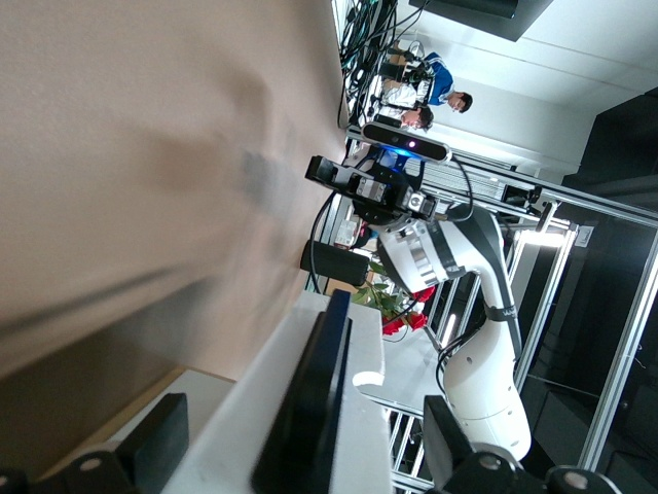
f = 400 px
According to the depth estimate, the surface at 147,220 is 0.283 m from the camera.
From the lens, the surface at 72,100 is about 0.184 m away.
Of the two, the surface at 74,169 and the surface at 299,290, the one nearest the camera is the surface at 74,169.
